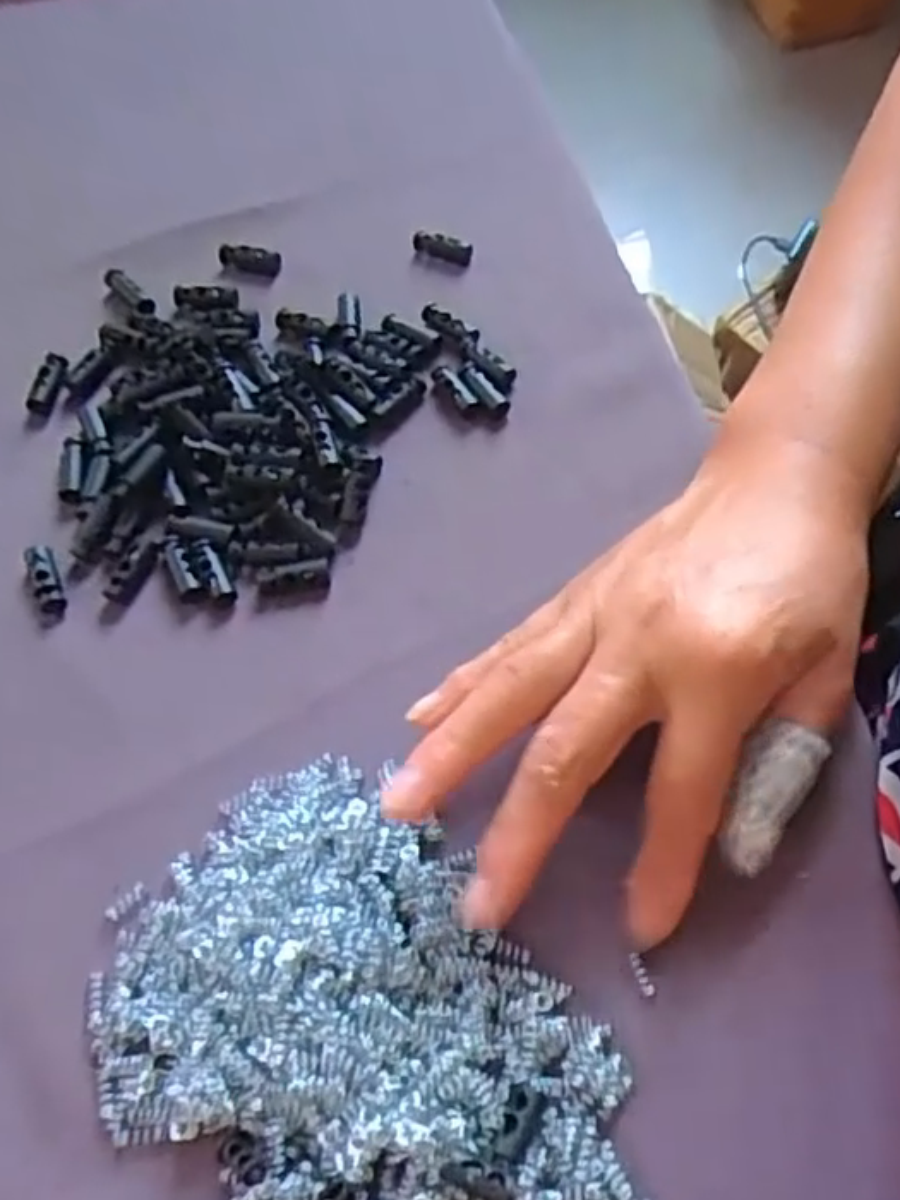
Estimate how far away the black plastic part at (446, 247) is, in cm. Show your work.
Endpoints: (412, 239), (472, 257)
True size ≈ 2.6 cm
Apparent size = √((472 − 412)² + (257 − 239)²) = 63 px
Focal length ≈ 1010 px
Depth = focal length × true size ÷ apparent size = 1010 × 2.6 ÷ 63 = 41.7 cm
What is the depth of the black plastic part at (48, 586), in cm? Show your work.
Endpoints: (31, 546), (58, 622)
True size ≈ 2.8 cm
Apparent size = √((58 − 31)² + (622 − 546)²) = 81 px
Depth = focal length × true size ÷ apparent size = 1010 × 2.8 ÷ 81 = 34.9 cm
